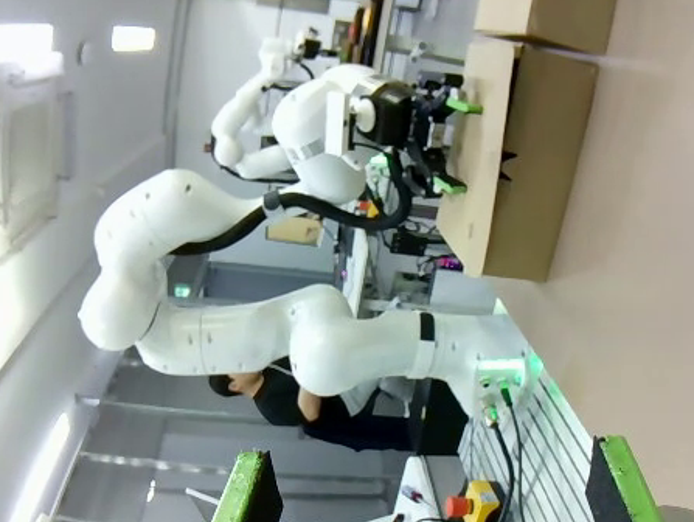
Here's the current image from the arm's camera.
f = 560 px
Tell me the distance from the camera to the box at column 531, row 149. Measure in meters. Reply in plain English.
The box at column 531, row 149 sits about 0.54 m away.

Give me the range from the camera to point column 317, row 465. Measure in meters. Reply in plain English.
The depth is 4.00 m.

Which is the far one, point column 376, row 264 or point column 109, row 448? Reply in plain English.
point column 109, row 448

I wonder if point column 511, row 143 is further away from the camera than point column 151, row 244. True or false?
False

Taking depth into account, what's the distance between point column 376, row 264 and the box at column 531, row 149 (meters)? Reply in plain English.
Close to 2.08 m.

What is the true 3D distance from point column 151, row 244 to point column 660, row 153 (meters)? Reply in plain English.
I get 0.67 m.

